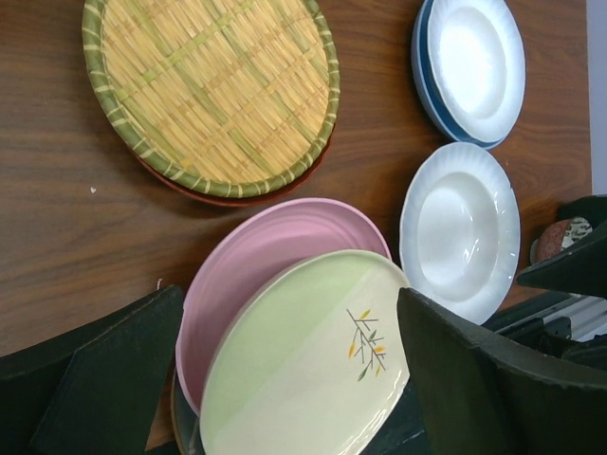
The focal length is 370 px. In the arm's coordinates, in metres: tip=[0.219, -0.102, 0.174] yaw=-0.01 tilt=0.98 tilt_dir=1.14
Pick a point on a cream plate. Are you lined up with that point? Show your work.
Cream plate: pixel (475, 43)
Spot straight below the gripper: (208, 270)
Error right in the image ≈ 0.327 m
Error up in the image ≈ 0.255 m
Image right, in the arm's axes = (cos(yaw), sin(yaw)) = (cos(-0.01), sin(-0.01)) = (1.000, -0.010)
Image up, in the arm's axes = (-sin(yaw), cos(yaw)) = (0.010, 1.000)
Move = error right × image right + error up × image up = 0.327 × (1.000, -0.010) + 0.255 × (0.010, 1.000) = (0.330, 0.252) m
New position = tip + move = (0.219, -0.102) + (0.330, 0.252) = (0.549, 0.150) m
Distance to move = √(0.330² + 0.252²) = 0.415 m
Lined up (within 0.02 m)? 0.415 ≥ 0.02, so no
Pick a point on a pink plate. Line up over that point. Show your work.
Pink plate: pixel (294, 231)
Spot straight below the gripper: (208, 270)
Error right in the image ≈ 0.072 m
Error up in the image ≈ 0.026 m
Image right, in the arm's axes = (cos(yaw), sin(yaw)) = (cos(-0.01), sin(-0.01)) = (1.000, -0.010)
Image up, in the arm's axes = (-sin(yaw), cos(yaw)) = (0.010, 1.000)
Move = error right × image right + error up × image up = 0.072 × (1.000, -0.010) + 0.026 × (0.010, 1.000) = (0.072, 0.025) m
New position = tip + move = (0.219, -0.102) + (0.072, 0.025) = (0.291, -0.077) m
Distance to move = √(0.072² + 0.025²) = 0.076 m
Lined up already (within 0.02 m)? 0.076 ≥ 0.02, so no
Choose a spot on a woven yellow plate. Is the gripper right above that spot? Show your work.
Woven yellow plate: pixel (220, 89)
Spot straight below the gripper: (208, 270)
Error right in the image ≈ 0.011 m
Error up in the image ≈ 0.126 m
Image right, in the arm's axes = (cos(yaw), sin(yaw)) = (cos(-0.01), sin(-0.01)) = (1.000, -0.010)
Image up, in the arm's axes = (-sin(yaw), cos(yaw)) = (0.010, 1.000)
Move = error right × image right + error up × image up = 0.011 × (1.000, -0.010) + 0.126 × (0.010, 1.000) = (0.012, 0.126) m
New position = tip + move = (0.219, -0.102) + (0.012, 0.126) = (0.231, 0.024) m
Distance to move = √(0.012² + 0.126²) = 0.127 m
Lined up (within 0.02 m)? 0.127 ≥ 0.02, so no
